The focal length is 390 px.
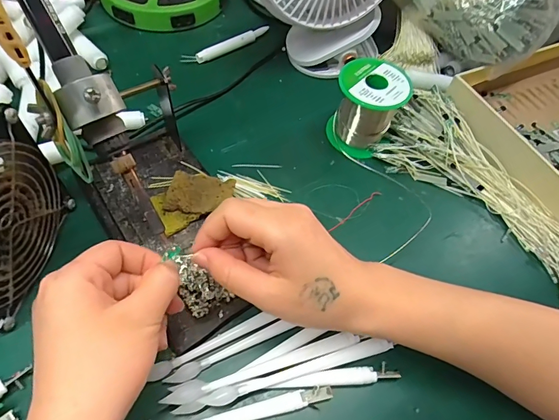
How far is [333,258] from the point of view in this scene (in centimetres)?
24.6

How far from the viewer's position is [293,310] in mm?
243

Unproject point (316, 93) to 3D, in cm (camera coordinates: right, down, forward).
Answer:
(4.3, -13.7, 45.7)

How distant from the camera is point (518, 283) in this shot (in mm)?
350

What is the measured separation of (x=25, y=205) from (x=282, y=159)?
22.5cm

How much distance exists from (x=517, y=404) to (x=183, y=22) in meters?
0.53

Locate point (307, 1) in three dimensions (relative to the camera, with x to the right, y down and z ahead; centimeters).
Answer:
(2.8, -21.1, 39.6)

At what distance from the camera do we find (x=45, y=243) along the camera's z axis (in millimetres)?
314

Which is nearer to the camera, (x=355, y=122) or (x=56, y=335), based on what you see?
(x=56, y=335)

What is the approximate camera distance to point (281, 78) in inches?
18.43

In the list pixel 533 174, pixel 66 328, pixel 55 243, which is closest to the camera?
pixel 66 328

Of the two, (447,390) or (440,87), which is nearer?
(447,390)

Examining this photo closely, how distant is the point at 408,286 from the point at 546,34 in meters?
0.37

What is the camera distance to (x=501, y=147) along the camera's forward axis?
0.41 meters

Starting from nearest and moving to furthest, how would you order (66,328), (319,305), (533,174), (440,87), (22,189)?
(66,328)
(319,305)
(22,189)
(533,174)
(440,87)

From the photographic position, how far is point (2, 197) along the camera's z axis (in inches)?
10.20

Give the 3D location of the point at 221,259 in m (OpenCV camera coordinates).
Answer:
(-0.037, 0.031, 0.245)

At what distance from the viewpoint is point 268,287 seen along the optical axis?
0.776 ft

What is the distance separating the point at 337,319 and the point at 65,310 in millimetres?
155

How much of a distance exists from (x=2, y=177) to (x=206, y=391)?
19.4 cm

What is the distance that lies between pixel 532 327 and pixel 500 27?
0.32 m

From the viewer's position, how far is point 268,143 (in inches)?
16.16

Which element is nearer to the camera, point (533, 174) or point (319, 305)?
point (319, 305)
